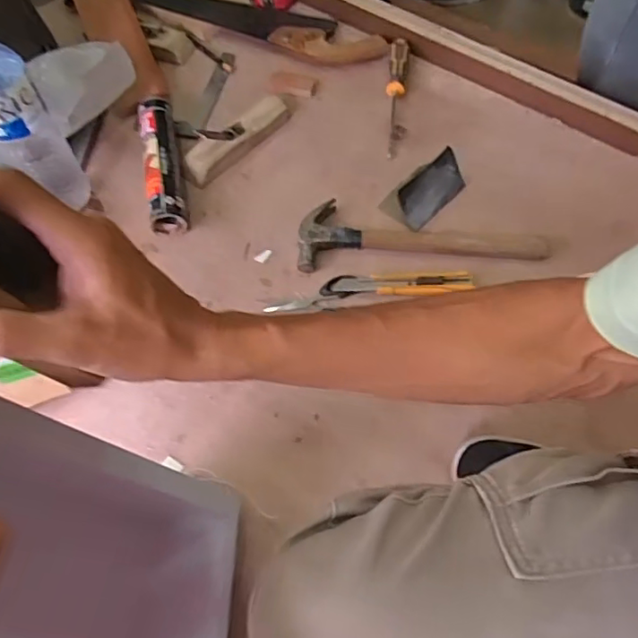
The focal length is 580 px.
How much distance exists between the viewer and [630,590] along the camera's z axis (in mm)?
258

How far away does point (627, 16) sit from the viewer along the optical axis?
87.7cm

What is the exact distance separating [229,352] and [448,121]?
709 mm

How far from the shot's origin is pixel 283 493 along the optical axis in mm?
615

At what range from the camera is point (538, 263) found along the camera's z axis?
748mm

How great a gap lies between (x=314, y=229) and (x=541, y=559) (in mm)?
567

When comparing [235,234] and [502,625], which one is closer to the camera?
[502,625]

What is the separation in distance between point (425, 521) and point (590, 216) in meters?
0.652

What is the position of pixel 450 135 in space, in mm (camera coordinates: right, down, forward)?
(198, -276, 870)

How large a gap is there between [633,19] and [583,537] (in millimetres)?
878

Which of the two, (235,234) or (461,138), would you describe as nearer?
(235,234)

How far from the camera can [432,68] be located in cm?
95.2

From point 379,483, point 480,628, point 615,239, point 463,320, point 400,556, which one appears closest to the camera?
point 480,628

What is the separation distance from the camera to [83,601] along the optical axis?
1.634 ft

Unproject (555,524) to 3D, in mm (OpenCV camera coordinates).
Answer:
(111, 96, 271)

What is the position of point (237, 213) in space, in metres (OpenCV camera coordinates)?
(-0.113, -0.145, 0.797)

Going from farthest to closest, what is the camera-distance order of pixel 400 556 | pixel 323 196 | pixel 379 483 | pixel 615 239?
pixel 323 196 → pixel 615 239 → pixel 379 483 → pixel 400 556

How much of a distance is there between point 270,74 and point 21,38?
357 millimetres

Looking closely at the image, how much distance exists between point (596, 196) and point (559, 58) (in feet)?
2.390

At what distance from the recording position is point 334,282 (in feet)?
2.442

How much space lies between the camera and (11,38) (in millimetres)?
799

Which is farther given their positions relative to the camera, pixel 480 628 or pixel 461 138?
pixel 461 138

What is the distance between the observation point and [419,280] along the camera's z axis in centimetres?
72.8
